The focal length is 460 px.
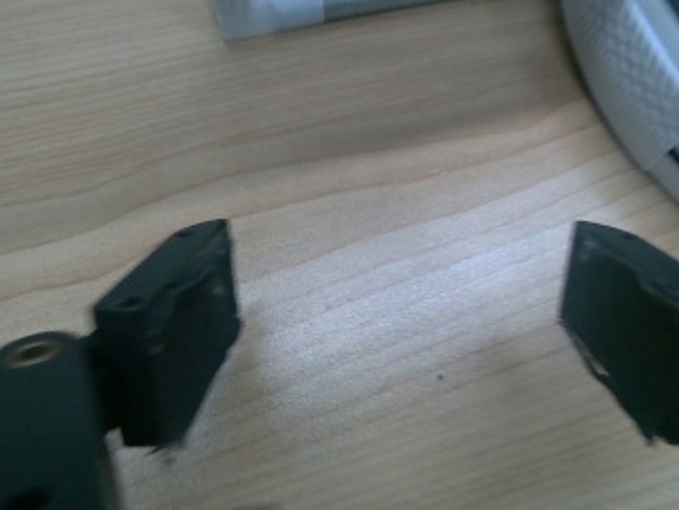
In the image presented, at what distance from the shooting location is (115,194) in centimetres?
13.0

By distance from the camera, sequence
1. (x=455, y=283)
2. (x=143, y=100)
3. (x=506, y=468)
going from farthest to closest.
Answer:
(x=143, y=100)
(x=455, y=283)
(x=506, y=468)

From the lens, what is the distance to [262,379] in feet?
0.35

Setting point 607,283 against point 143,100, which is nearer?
point 607,283

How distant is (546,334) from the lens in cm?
11.3

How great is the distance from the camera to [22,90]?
14.6cm

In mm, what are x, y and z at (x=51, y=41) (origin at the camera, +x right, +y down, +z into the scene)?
(-94, -70, 156)

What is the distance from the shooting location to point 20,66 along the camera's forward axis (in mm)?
150

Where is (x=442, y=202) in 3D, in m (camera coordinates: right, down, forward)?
(0.030, -0.015, 0.130)

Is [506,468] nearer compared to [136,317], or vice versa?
[136,317]

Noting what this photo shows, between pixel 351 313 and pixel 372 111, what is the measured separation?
0.221 feet

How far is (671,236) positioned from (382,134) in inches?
3.53

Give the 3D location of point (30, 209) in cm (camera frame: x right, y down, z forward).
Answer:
(-8.3, -1.2, 12.8)

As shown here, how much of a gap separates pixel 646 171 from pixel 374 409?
11.0 centimetres

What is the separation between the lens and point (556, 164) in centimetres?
13.7

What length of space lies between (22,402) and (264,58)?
0.13 metres

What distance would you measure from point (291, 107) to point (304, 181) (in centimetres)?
2.8

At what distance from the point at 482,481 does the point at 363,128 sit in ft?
0.33

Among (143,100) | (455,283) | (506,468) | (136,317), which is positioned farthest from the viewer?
(143,100)

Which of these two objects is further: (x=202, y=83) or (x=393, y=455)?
(x=202, y=83)

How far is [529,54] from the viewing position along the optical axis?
15.8 centimetres

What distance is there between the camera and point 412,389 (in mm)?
107

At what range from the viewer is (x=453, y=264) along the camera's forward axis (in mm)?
122
